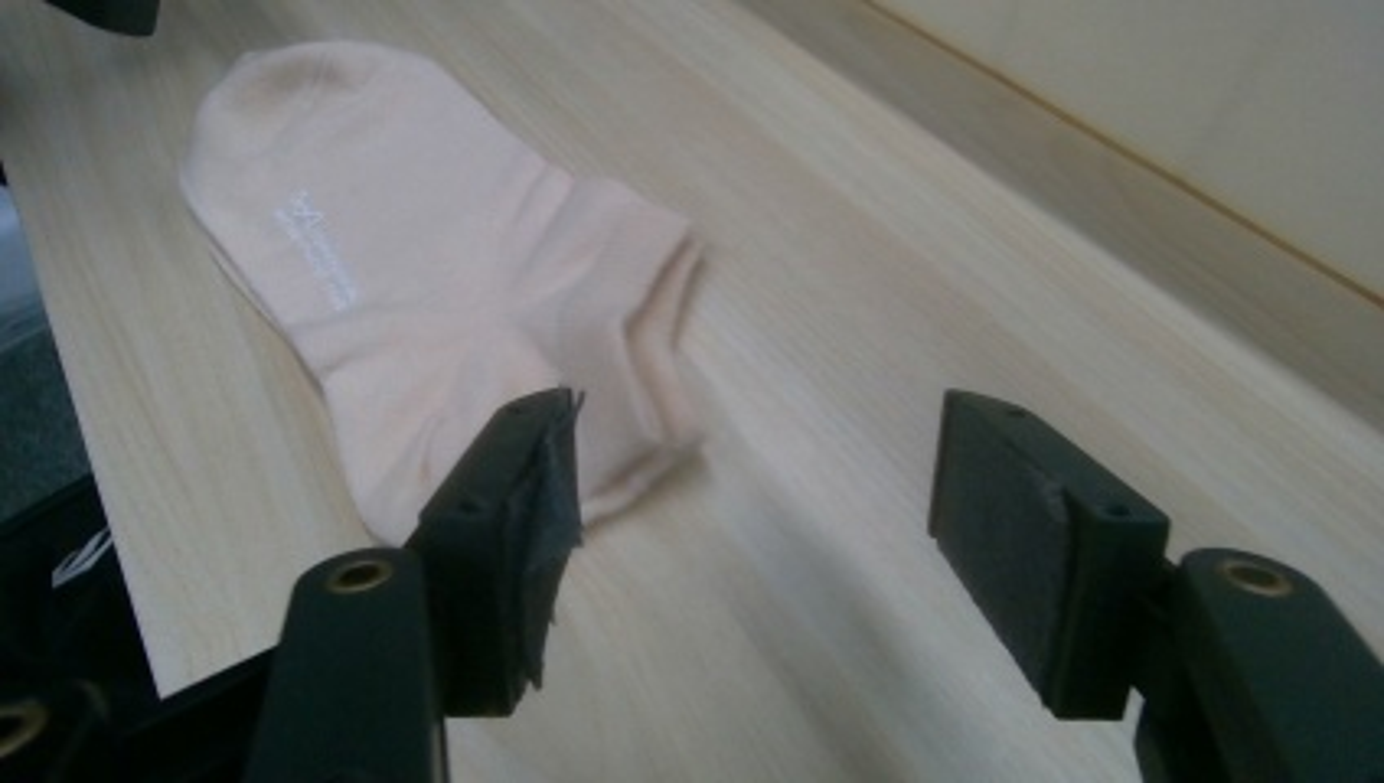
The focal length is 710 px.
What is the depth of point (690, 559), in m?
0.143
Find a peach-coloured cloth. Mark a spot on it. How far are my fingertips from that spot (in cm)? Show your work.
Where the fingertips would meet: pixel (746, 432), depth ≈ 11.2 cm
Peach-coloured cloth: pixel (465, 278), depth ≈ 18.4 cm
Forward = object depth - fingertip depth = 18.4 - 11.2 = 7.2 cm
Right of the fingertips ≈ -6.7 cm
Down from the fingertips ≈ -3.6 cm
Straight-line distance = √(forward² + right² + down²) = √(7.2² + (-6.7)² + (-3.6)²) = 10.5 cm
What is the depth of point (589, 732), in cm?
12.9
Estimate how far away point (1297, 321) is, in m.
0.157
